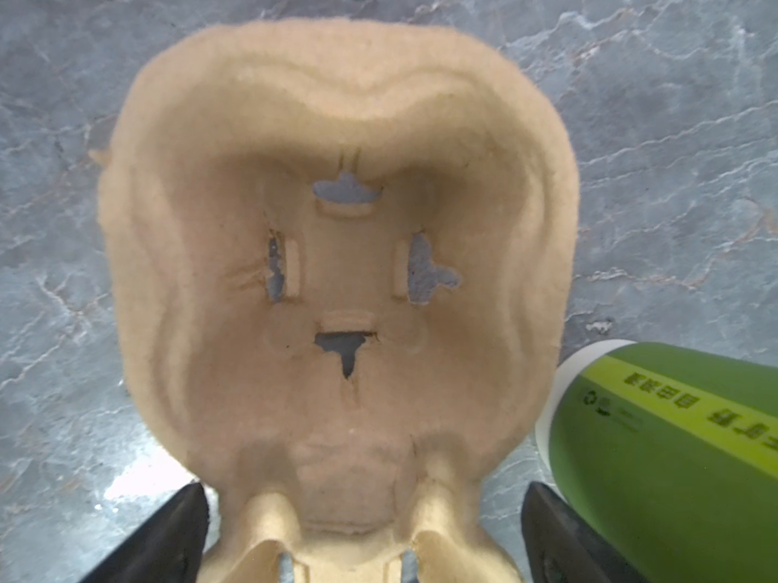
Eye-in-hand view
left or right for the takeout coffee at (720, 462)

right

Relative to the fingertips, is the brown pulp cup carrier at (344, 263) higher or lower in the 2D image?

higher

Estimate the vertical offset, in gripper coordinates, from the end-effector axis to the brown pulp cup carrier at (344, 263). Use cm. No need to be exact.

4 cm up

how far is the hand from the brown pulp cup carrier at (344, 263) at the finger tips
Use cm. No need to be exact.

about 7 cm

